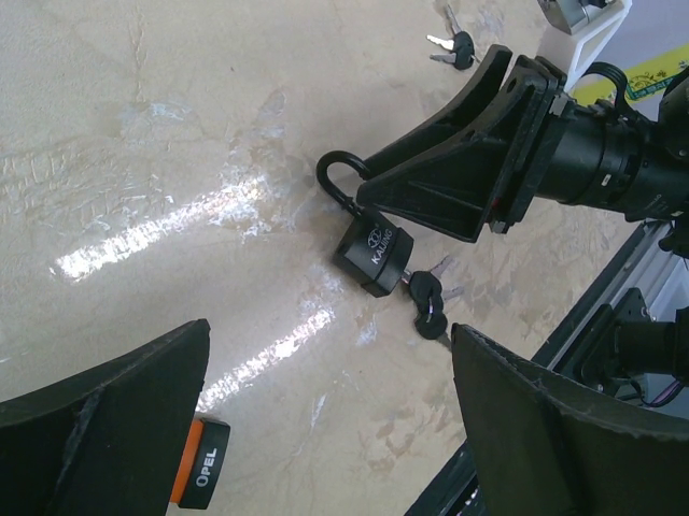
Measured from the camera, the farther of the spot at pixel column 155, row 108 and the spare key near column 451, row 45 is the spare key near column 451, row 45.
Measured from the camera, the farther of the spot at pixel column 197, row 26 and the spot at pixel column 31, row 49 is the spot at pixel column 197, row 26.
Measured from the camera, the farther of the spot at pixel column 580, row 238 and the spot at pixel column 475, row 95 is the spot at pixel column 580, row 238.
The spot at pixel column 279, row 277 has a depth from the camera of 0.295 m.
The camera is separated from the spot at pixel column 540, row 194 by 0.264 m.
